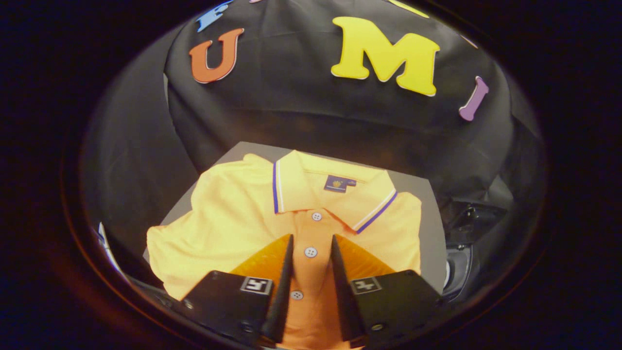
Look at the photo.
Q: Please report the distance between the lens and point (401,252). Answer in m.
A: 0.118 m
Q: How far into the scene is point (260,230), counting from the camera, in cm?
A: 13.5 cm
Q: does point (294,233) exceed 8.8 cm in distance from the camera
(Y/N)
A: Y
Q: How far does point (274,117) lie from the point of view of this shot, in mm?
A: 540 mm
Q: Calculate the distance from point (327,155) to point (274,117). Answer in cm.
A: 27.5 cm
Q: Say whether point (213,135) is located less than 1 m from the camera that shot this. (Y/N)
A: Y
